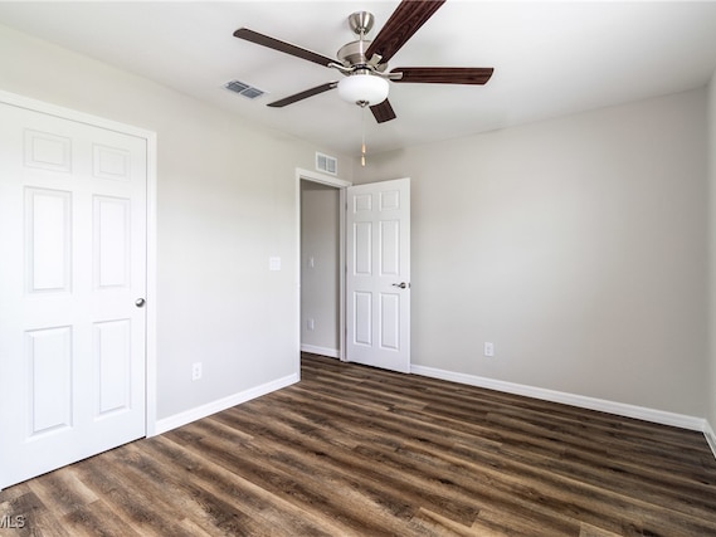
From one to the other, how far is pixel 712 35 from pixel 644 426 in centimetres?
255

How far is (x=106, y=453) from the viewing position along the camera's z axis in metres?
2.32

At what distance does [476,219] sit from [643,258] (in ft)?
4.37

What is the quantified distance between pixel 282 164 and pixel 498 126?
6.63 ft

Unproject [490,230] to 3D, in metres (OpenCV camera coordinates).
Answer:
(1.25, -0.36, 3.66)

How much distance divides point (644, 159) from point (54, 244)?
4.09 m

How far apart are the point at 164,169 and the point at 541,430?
3277 millimetres

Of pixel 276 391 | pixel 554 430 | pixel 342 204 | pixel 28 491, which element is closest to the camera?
pixel 28 491

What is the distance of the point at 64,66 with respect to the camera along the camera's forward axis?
2142 mm

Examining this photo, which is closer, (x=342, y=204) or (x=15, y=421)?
(x=15, y=421)

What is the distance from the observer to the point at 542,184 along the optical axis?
3.40 metres

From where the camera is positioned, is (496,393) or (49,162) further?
(496,393)

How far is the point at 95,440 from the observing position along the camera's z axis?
7.54 ft

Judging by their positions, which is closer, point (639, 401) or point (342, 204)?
point (639, 401)

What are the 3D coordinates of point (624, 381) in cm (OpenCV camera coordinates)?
(209, 89, 308)

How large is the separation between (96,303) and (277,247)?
63.2 inches

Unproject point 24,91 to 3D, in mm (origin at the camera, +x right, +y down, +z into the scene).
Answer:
(-1837, -975, 1998)

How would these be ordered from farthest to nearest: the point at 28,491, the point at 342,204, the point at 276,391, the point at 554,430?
the point at 342,204, the point at 276,391, the point at 554,430, the point at 28,491

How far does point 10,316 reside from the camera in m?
1.96

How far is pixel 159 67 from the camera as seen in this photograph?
238 centimetres

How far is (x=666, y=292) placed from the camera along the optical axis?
2921 mm

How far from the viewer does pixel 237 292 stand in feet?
10.5

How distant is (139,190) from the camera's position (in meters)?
2.49
